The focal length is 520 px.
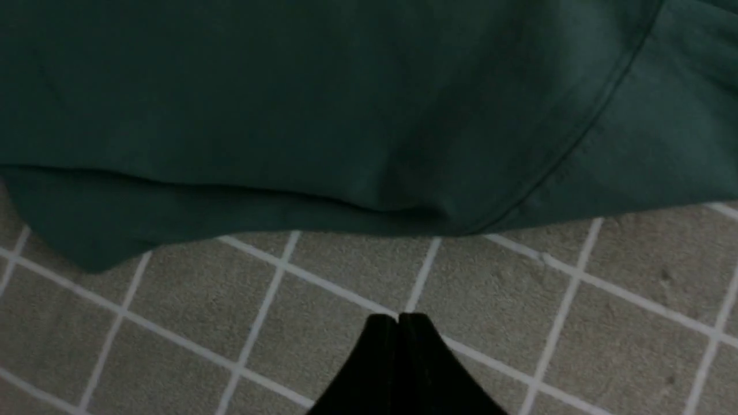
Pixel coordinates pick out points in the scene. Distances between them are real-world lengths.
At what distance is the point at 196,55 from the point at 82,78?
0.046m

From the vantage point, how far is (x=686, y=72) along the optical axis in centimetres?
18.5

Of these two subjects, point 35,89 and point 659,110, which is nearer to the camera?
point 659,110

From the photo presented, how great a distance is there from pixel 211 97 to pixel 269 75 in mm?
24

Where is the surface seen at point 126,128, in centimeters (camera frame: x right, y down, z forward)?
(-9.5, -3.3, 19.8)

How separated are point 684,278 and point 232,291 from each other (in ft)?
0.524

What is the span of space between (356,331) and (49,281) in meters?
0.119

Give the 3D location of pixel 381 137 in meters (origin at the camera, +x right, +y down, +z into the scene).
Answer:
(0.001, -0.029, 0.193)

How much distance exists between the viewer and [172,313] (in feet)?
0.641

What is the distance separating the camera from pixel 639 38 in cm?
18.7

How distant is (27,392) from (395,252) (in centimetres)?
14.9

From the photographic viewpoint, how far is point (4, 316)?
0.659 feet

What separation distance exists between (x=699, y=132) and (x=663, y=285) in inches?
2.12

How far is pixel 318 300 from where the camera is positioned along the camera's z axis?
7.53 inches

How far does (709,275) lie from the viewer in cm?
17.9

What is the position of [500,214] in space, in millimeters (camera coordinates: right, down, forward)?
(42, -1, 184)

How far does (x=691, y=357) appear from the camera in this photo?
177 millimetres

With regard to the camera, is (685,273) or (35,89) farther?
(35,89)

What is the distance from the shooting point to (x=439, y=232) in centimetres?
18.7

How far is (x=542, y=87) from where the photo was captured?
0.609 feet
